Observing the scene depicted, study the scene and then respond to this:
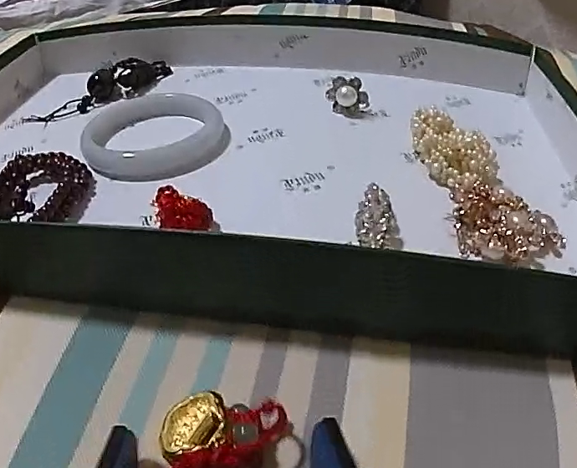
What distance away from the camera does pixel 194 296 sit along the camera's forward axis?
0.149 meters

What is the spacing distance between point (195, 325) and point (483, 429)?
0.298 feet

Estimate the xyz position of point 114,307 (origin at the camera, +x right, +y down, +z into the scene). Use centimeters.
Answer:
(-5.6, 2.3, 15.8)

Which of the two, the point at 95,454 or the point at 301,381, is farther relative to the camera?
the point at 301,381

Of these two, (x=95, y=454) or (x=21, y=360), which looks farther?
(x=21, y=360)

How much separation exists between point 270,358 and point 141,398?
3.8cm

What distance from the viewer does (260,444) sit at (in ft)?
0.386

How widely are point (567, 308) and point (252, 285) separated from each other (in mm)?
90

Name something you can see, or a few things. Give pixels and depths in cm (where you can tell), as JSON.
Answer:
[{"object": "shallow green tray", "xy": [262, 292], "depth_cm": 14.3}, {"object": "pearl brooch", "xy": [347, 93], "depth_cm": 25.3}, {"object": "red cord", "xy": [206, 458]}, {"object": "red knot", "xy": [183, 210], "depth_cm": 17.6}, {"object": "pale jade bangle", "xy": [153, 135]}]

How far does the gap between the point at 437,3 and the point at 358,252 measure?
1.035 metres

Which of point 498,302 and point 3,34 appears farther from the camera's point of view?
point 3,34

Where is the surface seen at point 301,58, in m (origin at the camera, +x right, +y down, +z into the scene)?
(0.010, -0.108, 0.305)

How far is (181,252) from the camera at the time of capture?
13.7cm

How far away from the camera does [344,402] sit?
0.134 metres

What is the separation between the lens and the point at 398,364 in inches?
5.64

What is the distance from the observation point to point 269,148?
23.3 cm

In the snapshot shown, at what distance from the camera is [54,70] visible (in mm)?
322

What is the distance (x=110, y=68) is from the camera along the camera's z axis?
0.958ft
